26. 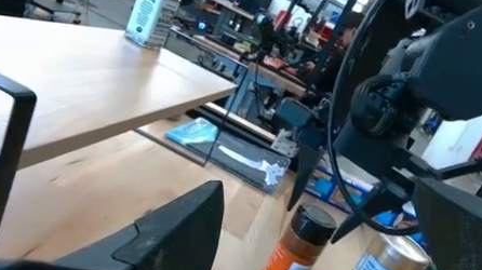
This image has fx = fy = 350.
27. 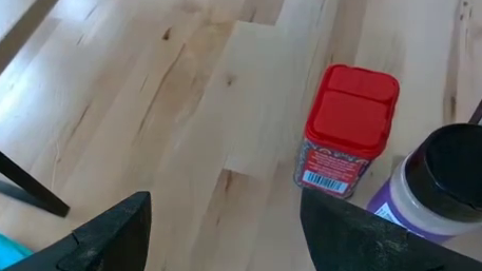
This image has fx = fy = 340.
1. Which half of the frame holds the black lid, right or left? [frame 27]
right
